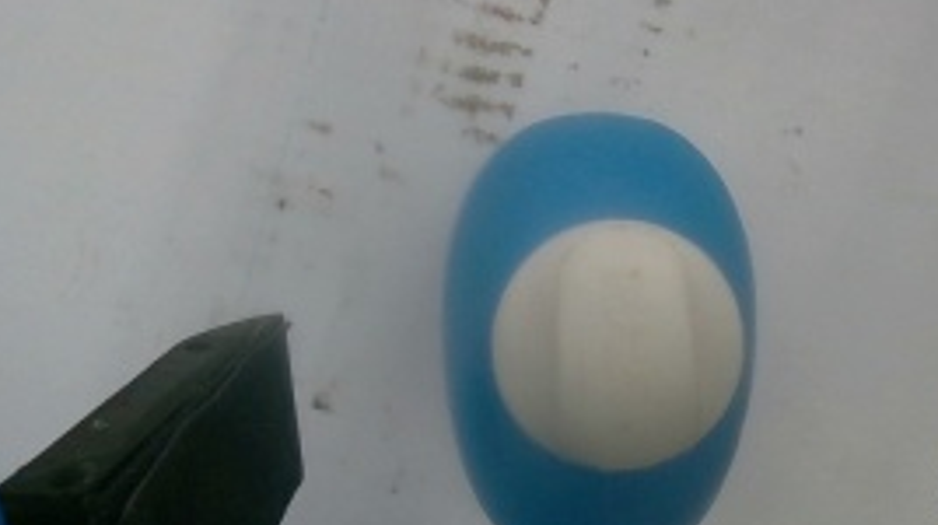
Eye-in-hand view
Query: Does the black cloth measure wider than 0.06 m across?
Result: black cloth not found
